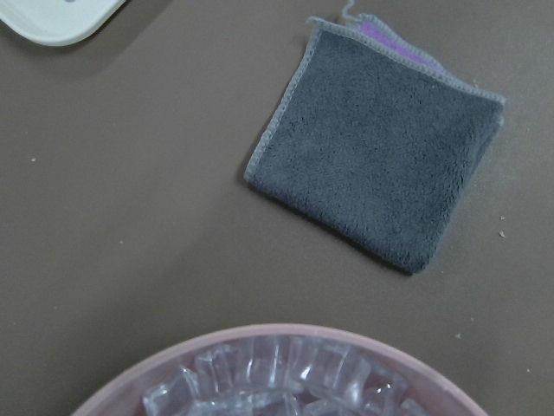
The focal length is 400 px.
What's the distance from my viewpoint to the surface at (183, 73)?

25.6 cm

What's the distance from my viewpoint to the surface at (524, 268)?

24.9 cm

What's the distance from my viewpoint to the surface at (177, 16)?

26.0 cm

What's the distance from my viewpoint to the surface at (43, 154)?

24.5 cm

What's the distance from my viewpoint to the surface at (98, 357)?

23.1 cm

